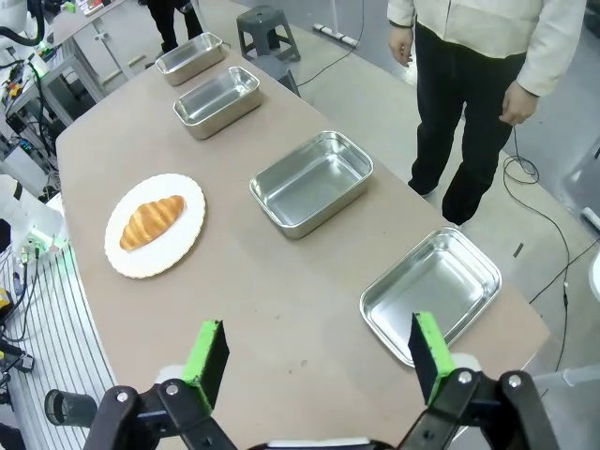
Between the round white plate at (142, 263) and the point at (402, 127), the lens is nearest to the round white plate at (142, 263).
Between the point at (411, 79) and the golden-brown croissant at (152, 222), the lens is nearest to the golden-brown croissant at (152, 222).
Between the point at (477, 127) and the point at (329, 414), the lens is nearest to the point at (329, 414).
Between the point at (279, 68) and the point at (326, 165), the lens is nearest to the point at (326, 165).
The distance between the lens and the point at (325, 162) is 24 inches.
